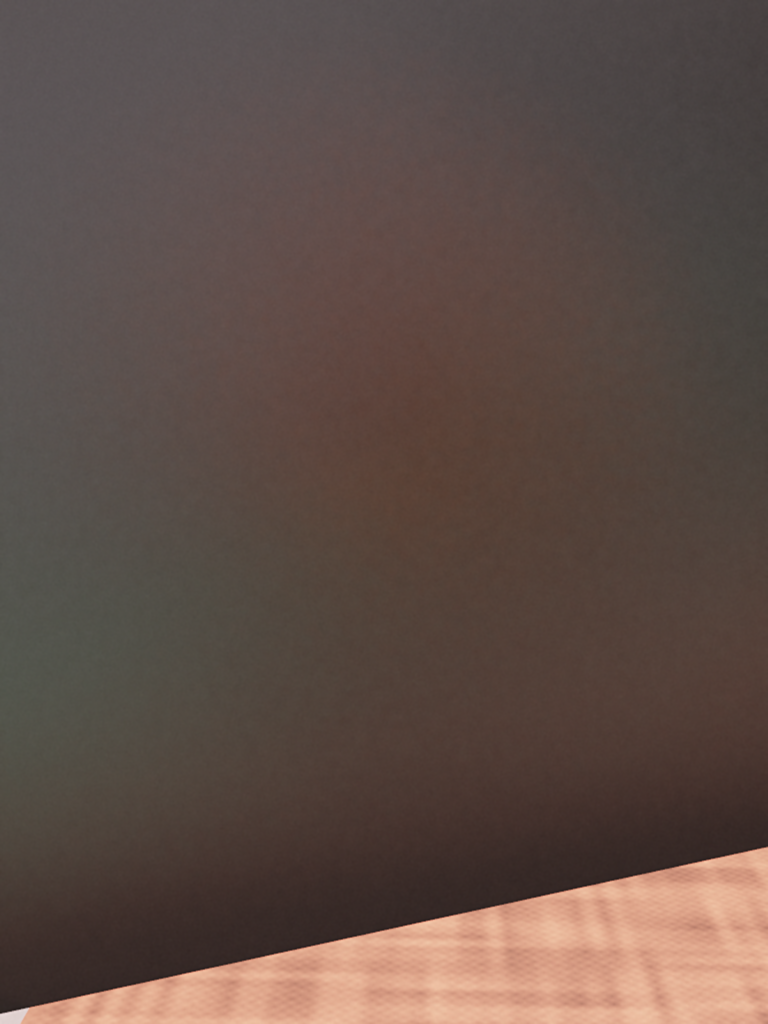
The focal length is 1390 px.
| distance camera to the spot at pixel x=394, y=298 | 13.7 cm |
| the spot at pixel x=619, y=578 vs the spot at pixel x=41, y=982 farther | the spot at pixel x=619, y=578 |
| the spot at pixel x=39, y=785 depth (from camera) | 12.8 cm |
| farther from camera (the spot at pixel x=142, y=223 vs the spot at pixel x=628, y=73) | the spot at pixel x=628, y=73 |
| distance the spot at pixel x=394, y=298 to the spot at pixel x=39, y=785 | 5.7 cm |
